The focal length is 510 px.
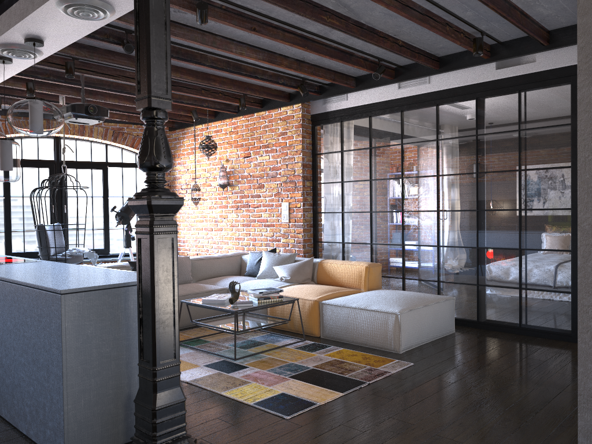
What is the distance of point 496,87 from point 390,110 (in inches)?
47.7

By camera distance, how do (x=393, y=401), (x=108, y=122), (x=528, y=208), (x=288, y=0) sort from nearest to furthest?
(x=393, y=401), (x=288, y=0), (x=528, y=208), (x=108, y=122)

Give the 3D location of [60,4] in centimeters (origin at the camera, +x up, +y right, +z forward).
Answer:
(126, -134, 293)

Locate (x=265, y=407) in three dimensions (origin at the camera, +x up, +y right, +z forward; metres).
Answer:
(-1.10, -0.19, 3.10)

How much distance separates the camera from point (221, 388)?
11.3 feet

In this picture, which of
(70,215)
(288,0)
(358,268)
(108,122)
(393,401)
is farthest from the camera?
(70,215)

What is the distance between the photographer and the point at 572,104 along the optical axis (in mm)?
4522

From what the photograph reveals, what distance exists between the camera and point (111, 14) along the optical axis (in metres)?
3.09

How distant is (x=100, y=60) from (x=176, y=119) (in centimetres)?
301

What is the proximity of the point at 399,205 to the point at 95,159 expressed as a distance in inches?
1646

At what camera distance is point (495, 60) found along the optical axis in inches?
186

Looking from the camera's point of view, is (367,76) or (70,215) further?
(70,215)

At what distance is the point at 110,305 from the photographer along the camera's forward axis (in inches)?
101

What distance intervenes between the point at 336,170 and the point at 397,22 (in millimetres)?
2416

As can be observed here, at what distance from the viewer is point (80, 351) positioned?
2458 millimetres

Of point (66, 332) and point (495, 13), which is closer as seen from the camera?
point (66, 332)

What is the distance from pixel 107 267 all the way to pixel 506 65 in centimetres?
456

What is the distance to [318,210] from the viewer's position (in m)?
6.59

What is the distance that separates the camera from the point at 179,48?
471cm

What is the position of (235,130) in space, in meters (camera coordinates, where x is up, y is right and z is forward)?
(1.35, -0.87, 7.35)

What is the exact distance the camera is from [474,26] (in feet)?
14.0

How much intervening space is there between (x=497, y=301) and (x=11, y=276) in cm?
420

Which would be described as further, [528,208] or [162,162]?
[528,208]
